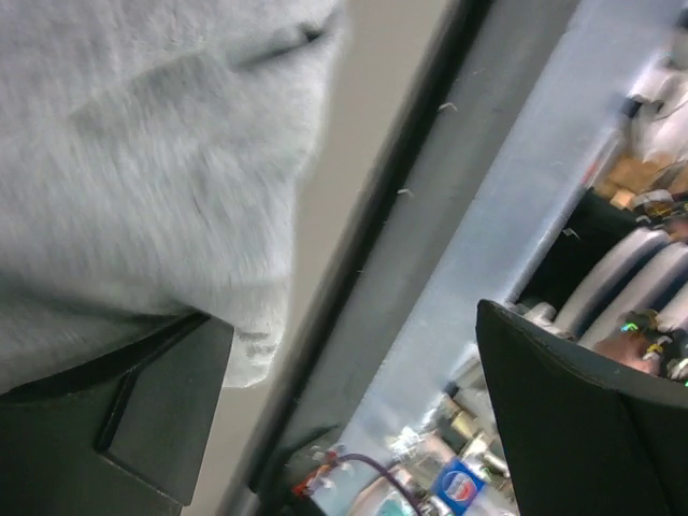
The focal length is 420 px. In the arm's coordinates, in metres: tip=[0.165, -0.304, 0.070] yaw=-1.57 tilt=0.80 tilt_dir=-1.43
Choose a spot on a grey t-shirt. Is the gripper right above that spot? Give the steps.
Grey t-shirt: pixel (161, 120)
Spot straight below the gripper: (249, 233)
Error right in the picture ≈ -0.022 m
Error up in the picture ≈ 0.061 m
Picture right, in the arm's axes = (cos(yaw), sin(yaw)) = (cos(-1.57), sin(-1.57)) = (0.001, -1.000)
Picture up, in the arm's axes = (-sin(yaw), cos(yaw)) = (1.000, 0.001)
Move = error right × picture right + error up × picture up = -0.022 × (0.001, -1.000) + 0.061 × (1.000, 0.001) = (0.061, 0.022) m
Goal = tip + move = (0.165, -0.304) + (0.061, 0.022) = (0.226, -0.282) m
Distance to move = √(0.061² + 0.022²) = 0.065 m
Lined up (within 0.02 m)? 0.065 ≥ 0.02, so no
